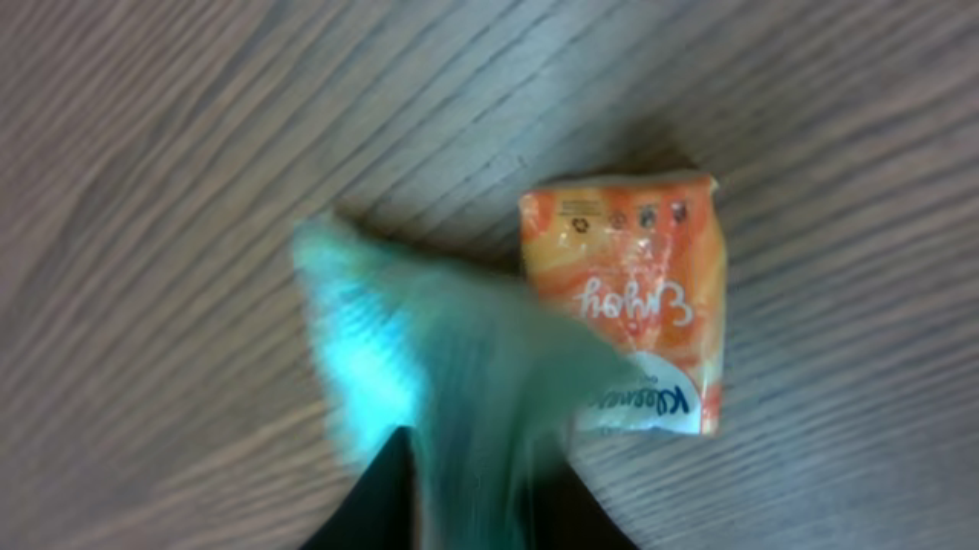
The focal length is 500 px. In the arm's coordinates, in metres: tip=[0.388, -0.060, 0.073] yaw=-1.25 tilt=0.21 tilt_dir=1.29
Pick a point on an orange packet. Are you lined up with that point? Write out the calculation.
Orange packet: pixel (620, 234)
Going straight down, the gripper lands at: (526, 305)
Offset right in the image ~ 0.027 m
Offset up in the image ~ 0.032 m
Image right, in the arm's axes = (cos(yaw), sin(yaw)) = (cos(-1.25), sin(-1.25)) = (0.315, -0.949)
Image up, in the arm's axes = (-sin(yaw), cos(yaw)) = (0.949, 0.315)
Move = offset right * image right + offset up * image up = 0.027 * (0.315, -0.949) + 0.032 * (0.949, 0.315) = (0.039, -0.016) m
Goal = tip + move = (0.388, -0.060) + (0.039, -0.016) = (0.427, -0.076) m
Length of the move = sqrt(0.039**2 + (-0.016)**2) = 0.042 m
Lined up (within 0.02 m)? 0.042 >= 0.02, so no
